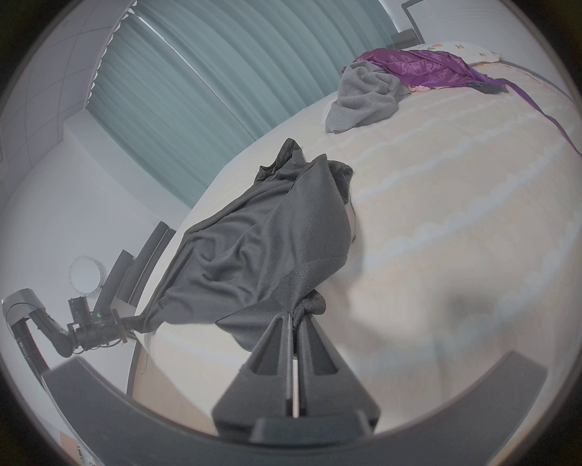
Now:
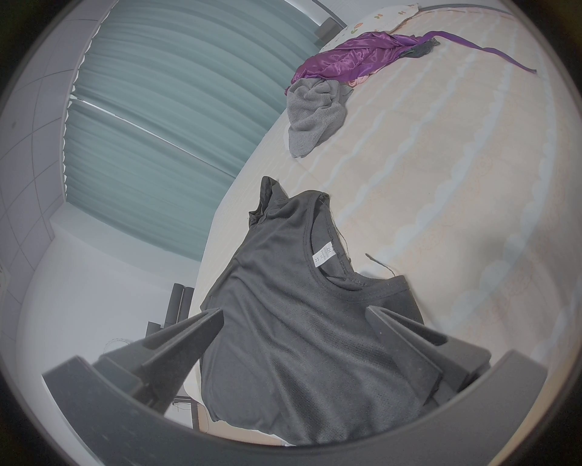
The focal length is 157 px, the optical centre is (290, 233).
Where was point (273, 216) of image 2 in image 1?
[284, 176]
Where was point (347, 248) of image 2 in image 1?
[355, 226]
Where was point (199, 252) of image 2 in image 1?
[193, 199]
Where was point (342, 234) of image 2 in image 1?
[355, 211]
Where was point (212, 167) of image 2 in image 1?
[239, 121]
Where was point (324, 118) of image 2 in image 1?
[374, 102]
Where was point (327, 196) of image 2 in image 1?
[351, 171]
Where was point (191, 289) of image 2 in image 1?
[173, 232]
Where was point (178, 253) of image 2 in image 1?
[175, 193]
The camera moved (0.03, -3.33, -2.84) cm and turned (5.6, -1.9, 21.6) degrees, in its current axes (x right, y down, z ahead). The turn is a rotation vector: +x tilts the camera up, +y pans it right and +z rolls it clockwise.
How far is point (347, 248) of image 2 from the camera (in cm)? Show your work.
In image 1: (355, 226)
Lens distortion: small
With the camera's turn undone = (355, 226) rotated by (-5.6, 1.9, -21.6) degrees = (356, 216)
Shift in y = 216 - 248 = -32 px
Pixels from centre = 216 - 233 = -17 px
Depth = (focal length * move down - pixels from centre * move ahead) / shift = (157 * (-3.33) - (-17) * (-2.84)) / (-32) = (-522.81 - 48.28) / (-32) = -571.09 / (-32) = 17.8 cm
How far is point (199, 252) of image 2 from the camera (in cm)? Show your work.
In image 1: (193, 199)
Lens distortion: too large to triangulate
Depth ≈ 226.4 cm
